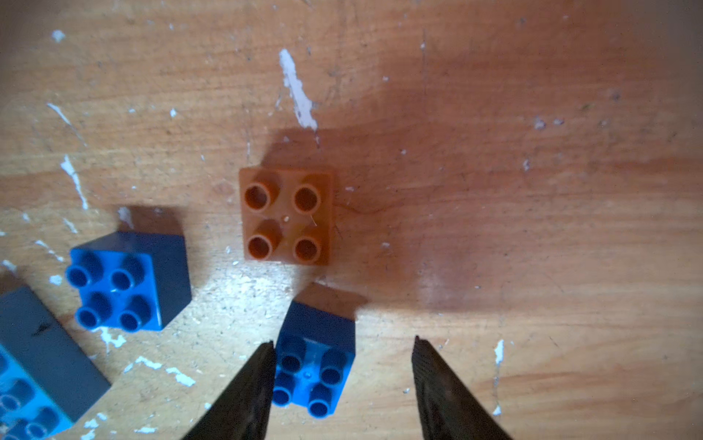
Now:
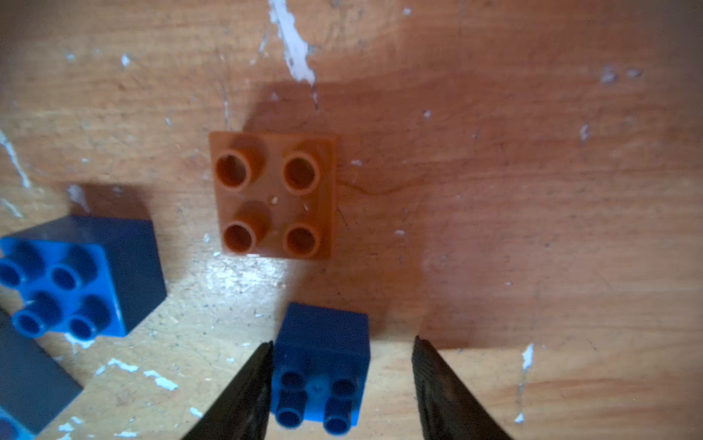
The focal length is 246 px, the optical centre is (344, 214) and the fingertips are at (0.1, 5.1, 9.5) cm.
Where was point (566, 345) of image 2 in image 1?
[531, 342]
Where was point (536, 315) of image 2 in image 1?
[503, 315]
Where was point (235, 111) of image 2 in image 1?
[255, 150]
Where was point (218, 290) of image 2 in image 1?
[235, 294]
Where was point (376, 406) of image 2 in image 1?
[370, 400]
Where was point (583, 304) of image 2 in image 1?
[541, 305]
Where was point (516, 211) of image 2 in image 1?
[479, 226]
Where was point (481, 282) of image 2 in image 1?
[454, 286]
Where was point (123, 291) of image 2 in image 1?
[161, 293]
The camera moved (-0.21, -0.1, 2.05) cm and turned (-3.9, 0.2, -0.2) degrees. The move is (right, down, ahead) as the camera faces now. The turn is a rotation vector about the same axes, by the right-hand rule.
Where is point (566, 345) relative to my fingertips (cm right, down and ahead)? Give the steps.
Match in image 1: (531, 342)
Lens distortion: small
Without the rotation = (531, 342) rotated by (3.9, -0.2, 0.2) degrees = (523, 322)
Disparity in x = 523 - 566 = -43 px
Pixels from centre = 523 - 344 = 179 px
Depth = (focal length * move right - pixels from centre * move ahead) / disparity = (246 * (-0.21) - 179 * 2.05) / (-43) = (-51.66 - 366.95) / (-43) = -418.61 / (-43) = 9.7 cm
Right of the camera ~ 8.8 cm
Down from the camera ~ 4.9 cm
From the fingertips = (right, down, depth) - fingertips = (8.8, 4.9, 9.7) - (0.1, 5.1, 9.5) = (8.7, -0.2, 0.2) cm
Would the fingertips close on that exact spot? no
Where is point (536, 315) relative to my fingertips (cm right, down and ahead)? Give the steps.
Match in image 1: (503, 315)
Lens distortion: small
Without the rotation = (503, 315) rotated by (3.9, -0.2, 0.2) degrees = (498, 296)
Disparity in x = 498 - 536 = -38 px
Pixels from centre = 498 - 344 = 154 px
Depth = (focal length * move right - pixels from centre * move ahead) / disparity = (246 * (-0.21) - 154 * 2.05) / (-38) = (-51.66 - 315.7) / (-38) = -367.36 / (-38) = 9.7 cm
Right of the camera ~ 7.6 cm
Down from the camera ~ 3.7 cm
From the fingertips = (right, down, depth) - fingertips = (7.6, 3.7, 9.7) - (0.1, 5.1, 9.5) = (7.5, -1.4, 0.2) cm
Would the fingertips close on that exact spot? no
